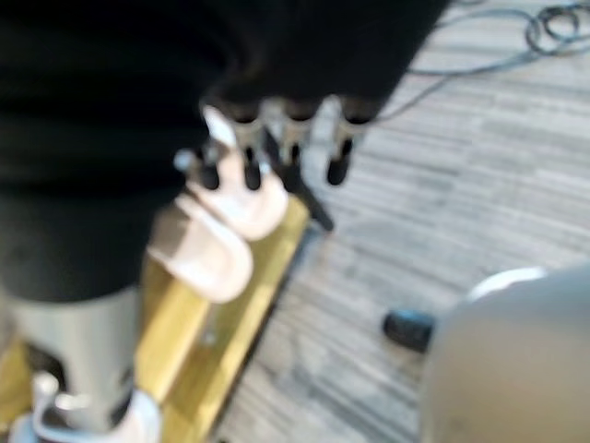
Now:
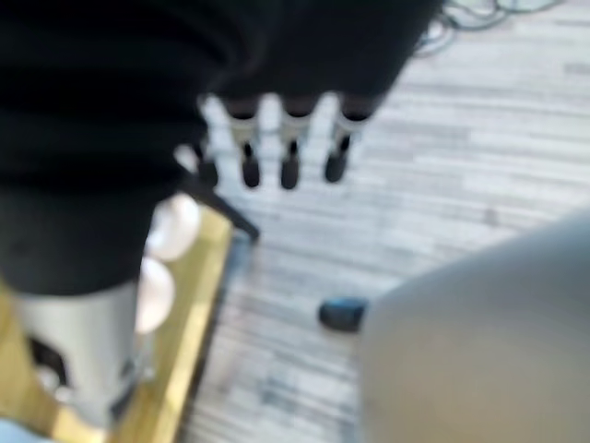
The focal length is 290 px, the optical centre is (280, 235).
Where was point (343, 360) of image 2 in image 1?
[403, 376]
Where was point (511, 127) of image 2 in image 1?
out of view
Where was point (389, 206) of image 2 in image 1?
[491, 222]
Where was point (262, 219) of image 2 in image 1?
[339, 213]
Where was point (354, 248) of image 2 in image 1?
[439, 262]
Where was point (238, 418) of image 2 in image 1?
[282, 403]
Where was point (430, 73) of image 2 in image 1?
[571, 74]
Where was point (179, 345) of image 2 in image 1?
[240, 320]
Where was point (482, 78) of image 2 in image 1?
out of view
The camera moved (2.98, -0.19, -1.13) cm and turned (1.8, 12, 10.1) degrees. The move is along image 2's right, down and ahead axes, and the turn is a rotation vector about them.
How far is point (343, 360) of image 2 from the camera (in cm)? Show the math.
Same point in image 1: (403, 376)
Lens distortion: small
Without the rotation = (403, 376) rotated by (-1.8, -12, -10.1) degrees = (359, 360)
Parallax in x = 359 - 343 = 16 px
Pixels from centre = 359 - 280 = 79 px
Depth = (focal length * move right - pixels from centre * move ahead) / parallax = (290 * 2.98 - 79 * (-1.13)) / 16 = (864.2 - (-89.27)) / 16 = 953.47 / 16 = 59.6 cm
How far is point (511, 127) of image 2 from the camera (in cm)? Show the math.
Same point in image 1: out of view, so can't triangulate
Depth ~ 63.4 cm
